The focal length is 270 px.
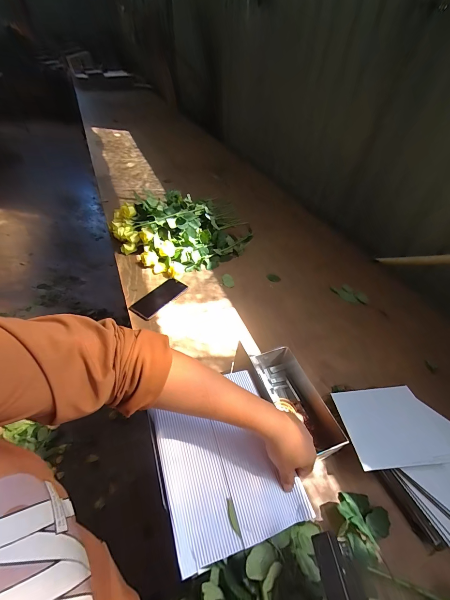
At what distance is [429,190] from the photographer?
35.35 inches

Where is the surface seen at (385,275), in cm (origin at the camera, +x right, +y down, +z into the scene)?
(54.4, -8.3, 91.7)

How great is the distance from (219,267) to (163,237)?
0.725 ft

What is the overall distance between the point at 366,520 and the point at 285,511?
197 mm

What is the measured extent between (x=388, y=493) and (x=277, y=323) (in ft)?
1.36

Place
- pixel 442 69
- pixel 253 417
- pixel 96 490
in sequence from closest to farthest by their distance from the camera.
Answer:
pixel 253 417, pixel 442 69, pixel 96 490

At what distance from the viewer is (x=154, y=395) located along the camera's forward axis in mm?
270

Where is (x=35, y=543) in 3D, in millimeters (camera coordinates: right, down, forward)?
(-133, 169, 189)

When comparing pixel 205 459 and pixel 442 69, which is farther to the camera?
pixel 442 69

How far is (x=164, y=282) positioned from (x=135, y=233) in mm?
209

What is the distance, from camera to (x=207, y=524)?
12.86 inches

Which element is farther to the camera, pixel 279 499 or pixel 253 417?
pixel 279 499

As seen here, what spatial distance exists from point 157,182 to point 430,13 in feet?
3.81

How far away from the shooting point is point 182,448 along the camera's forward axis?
0.37 m

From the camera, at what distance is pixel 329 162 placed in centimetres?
133.2

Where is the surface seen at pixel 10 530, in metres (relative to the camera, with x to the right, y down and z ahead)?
(-0.143, 0.154, 0.181)

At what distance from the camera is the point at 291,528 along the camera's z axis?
33.8 centimetres

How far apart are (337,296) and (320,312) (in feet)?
0.34

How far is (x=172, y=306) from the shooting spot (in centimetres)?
77.1

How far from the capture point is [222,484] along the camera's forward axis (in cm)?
34.9

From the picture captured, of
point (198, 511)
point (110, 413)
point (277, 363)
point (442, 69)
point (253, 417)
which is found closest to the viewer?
point (253, 417)

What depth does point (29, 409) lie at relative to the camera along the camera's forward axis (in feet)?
0.71

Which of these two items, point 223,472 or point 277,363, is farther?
point 277,363
